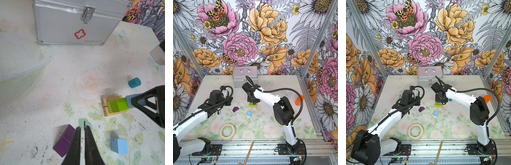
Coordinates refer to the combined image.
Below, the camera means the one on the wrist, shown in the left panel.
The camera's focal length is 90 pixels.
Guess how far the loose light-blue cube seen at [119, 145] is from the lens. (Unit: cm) 22.8
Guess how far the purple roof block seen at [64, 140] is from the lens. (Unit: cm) 19.4
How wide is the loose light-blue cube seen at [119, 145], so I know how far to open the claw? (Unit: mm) 42
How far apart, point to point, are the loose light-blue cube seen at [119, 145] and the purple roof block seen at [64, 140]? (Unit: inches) 5.3
